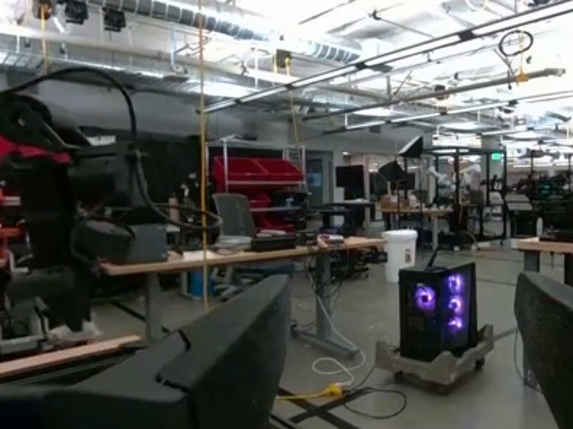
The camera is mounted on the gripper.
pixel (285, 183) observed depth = 403.7 centimeters
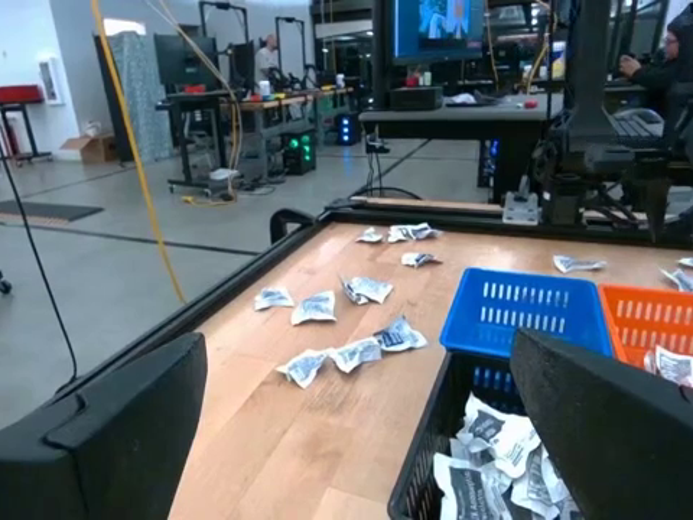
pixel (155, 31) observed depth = 440.4 centimeters
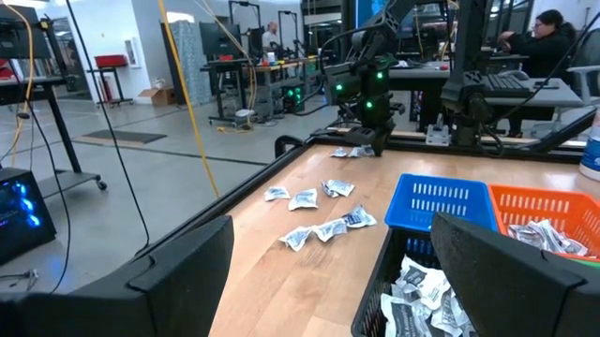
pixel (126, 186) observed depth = 236.4 centimeters
